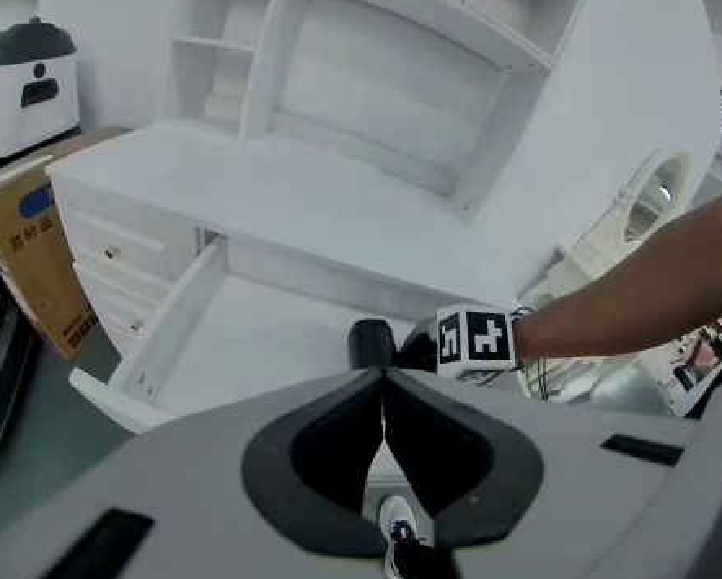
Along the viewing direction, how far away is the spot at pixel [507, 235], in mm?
Close to 1000 mm.
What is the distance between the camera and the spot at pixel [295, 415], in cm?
Its depth is about 7.3 cm.
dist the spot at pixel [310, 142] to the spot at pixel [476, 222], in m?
Straight line: 0.622 m.
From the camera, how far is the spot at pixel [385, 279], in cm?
Roughly 39.2 cm.
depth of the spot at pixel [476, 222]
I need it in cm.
It's about 69.3 cm away.
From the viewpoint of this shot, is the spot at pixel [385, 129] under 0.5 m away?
no
